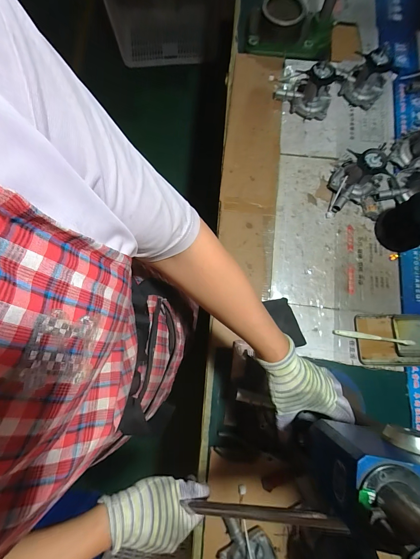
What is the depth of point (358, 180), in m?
0.584
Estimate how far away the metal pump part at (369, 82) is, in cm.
69.4
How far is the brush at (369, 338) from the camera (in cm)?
59.3
